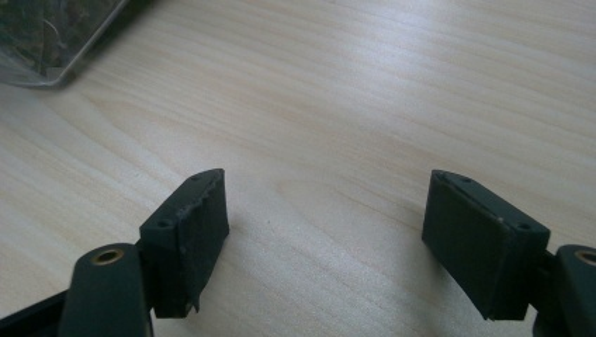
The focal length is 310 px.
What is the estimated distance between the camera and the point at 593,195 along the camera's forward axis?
11.8cm

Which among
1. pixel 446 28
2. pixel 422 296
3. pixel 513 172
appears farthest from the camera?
pixel 446 28

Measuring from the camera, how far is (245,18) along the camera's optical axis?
166 mm

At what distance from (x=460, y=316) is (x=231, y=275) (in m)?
0.074

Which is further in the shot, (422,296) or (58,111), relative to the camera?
(58,111)

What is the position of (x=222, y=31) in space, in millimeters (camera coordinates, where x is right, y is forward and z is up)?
(-39, 161, 72)

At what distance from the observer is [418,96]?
0.460ft

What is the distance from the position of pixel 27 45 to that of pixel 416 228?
168 millimetres

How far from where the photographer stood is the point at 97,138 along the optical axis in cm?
12.6

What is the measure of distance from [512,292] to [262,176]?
83mm

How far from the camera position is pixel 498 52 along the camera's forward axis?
0.156 m

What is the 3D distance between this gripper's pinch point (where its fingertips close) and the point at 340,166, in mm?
14

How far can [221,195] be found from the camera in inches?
3.39

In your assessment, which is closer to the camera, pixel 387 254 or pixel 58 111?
pixel 387 254

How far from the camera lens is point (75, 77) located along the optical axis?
0.470 ft

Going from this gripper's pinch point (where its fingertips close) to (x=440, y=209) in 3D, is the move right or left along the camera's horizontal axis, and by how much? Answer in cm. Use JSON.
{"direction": "right", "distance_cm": 3.0}

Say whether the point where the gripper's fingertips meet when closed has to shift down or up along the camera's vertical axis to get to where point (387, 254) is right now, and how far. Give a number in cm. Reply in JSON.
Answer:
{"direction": "down", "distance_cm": 2.3}

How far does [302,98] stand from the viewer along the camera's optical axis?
0.138m

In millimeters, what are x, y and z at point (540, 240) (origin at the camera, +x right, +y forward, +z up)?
(48, 60, -14)

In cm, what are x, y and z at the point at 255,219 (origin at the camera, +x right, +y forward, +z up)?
(-1.5, 11.0, -1.8)

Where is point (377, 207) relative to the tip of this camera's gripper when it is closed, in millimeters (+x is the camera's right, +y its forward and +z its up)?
(21, 0, -8)

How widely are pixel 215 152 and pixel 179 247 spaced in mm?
65

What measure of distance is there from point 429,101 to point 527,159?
4.6 centimetres

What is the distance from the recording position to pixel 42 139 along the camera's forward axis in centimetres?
12.6

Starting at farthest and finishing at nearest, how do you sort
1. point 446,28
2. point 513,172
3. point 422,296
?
point 446,28 → point 513,172 → point 422,296

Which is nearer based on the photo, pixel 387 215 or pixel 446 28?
pixel 387 215

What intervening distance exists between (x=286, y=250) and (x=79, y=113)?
109 millimetres
